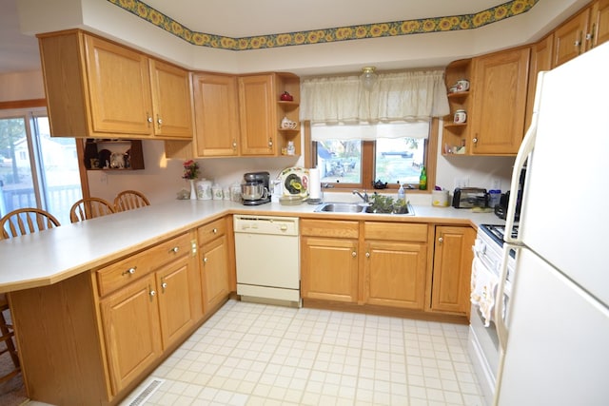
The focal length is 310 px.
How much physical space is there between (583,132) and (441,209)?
1956mm

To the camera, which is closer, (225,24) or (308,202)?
(225,24)

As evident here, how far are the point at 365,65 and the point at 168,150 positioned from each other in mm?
1958

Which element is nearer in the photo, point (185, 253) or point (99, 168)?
point (185, 253)

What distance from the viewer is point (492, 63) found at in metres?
2.29

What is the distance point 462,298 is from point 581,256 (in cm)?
184

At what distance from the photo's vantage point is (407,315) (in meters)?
2.62

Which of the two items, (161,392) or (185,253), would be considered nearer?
(161,392)

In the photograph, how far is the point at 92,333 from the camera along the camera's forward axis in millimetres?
1567

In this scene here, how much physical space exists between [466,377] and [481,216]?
3.71ft

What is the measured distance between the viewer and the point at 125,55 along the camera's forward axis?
2104 millimetres

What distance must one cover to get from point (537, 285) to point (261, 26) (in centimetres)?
253

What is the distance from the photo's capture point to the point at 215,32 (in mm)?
2658

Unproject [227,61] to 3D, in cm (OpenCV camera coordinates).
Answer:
(-69, -128, 278)

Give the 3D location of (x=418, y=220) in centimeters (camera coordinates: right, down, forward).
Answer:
(88, 13, 238)

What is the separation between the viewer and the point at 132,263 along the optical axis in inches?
68.0

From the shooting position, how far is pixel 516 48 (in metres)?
2.17

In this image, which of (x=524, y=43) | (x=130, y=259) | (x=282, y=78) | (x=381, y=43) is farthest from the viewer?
(x=282, y=78)

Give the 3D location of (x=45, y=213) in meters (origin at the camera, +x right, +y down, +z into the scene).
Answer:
(-1.92, 0.08, 2.29)

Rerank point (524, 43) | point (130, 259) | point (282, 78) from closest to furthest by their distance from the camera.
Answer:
point (130, 259)
point (524, 43)
point (282, 78)

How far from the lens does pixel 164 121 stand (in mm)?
2488

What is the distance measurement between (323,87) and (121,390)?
2.75 meters

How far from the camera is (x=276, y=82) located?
2828mm
